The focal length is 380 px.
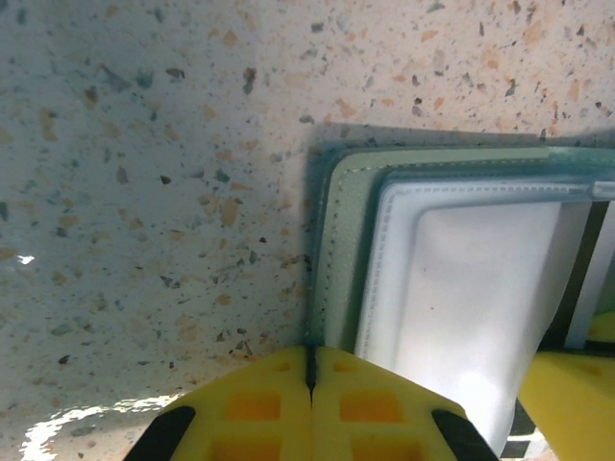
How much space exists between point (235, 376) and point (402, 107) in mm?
63

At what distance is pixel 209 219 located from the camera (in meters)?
0.072

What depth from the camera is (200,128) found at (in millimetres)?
66

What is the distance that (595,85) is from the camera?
91mm

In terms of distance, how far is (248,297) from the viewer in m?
0.082

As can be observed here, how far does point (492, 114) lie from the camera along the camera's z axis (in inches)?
3.32

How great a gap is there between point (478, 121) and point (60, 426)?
0.113 meters

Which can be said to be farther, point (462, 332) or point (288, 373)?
point (462, 332)

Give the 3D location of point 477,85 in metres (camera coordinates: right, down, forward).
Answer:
(0.037, -0.031, 0.080)

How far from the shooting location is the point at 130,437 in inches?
3.39

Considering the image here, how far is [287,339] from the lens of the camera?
9.0cm

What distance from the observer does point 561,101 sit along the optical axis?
0.089 m

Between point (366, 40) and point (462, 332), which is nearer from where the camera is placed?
point (366, 40)

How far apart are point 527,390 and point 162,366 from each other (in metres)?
0.096

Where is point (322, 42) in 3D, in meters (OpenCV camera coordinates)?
(0.003, -0.034, 0.067)

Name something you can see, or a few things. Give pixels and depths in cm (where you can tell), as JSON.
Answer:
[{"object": "white inner pocket", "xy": [461, 288], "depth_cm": 9.1}, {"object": "dark band", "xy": [579, 279]}]

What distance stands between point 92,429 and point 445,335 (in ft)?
0.281
